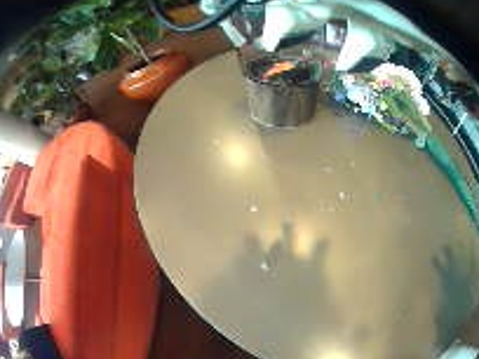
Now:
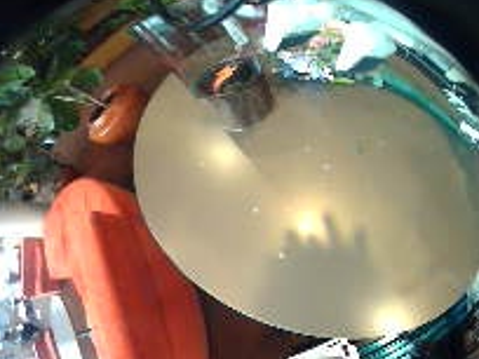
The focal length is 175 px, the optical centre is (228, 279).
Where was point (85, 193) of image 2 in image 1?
[89, 136]
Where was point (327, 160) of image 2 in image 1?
[344, 190]
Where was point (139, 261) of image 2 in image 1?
[112, 223]
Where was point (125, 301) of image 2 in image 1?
[82, 259]
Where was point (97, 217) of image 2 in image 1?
[89, 163]
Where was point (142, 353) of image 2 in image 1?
[81, 320]
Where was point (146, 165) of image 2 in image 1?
[159, 124]
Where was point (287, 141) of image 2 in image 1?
[312, 156]
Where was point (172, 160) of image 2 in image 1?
[187, 129]
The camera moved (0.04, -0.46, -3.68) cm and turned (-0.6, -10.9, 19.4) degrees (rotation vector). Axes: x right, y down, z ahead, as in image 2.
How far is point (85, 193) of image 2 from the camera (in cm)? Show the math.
In image 1: (89, 136)
Lens distortion: too large to triangulate
Depth ≈ 96.4 cm
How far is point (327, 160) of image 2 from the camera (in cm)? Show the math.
In image 1: (344, 190)
Lens distortion: too large to triangulate
Depth ≈ 21.9 cm
